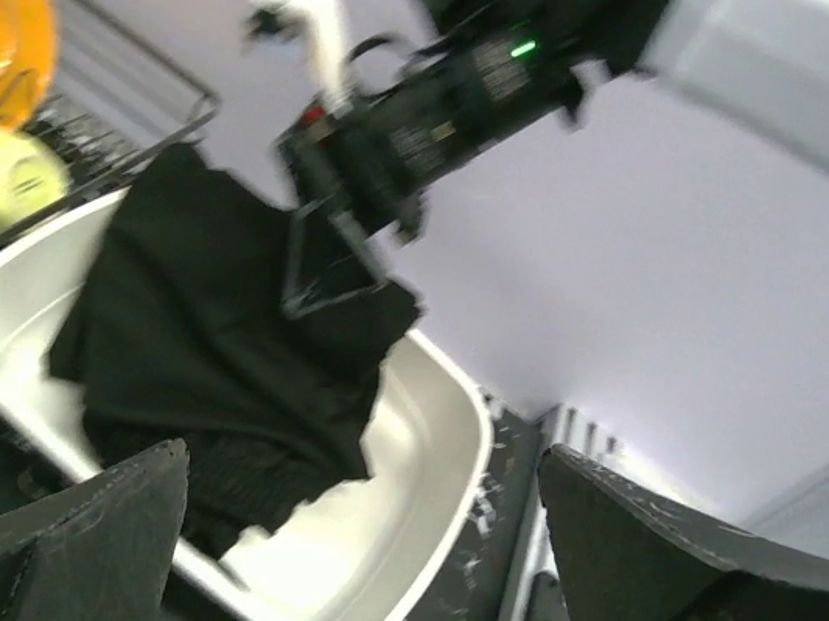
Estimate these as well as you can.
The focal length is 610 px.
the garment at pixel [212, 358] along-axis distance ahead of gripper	217 mm
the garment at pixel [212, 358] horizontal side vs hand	Left
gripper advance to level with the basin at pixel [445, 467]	196 mm
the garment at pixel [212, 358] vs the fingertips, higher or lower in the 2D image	Higher
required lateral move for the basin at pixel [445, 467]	Right
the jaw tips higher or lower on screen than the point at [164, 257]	Lower
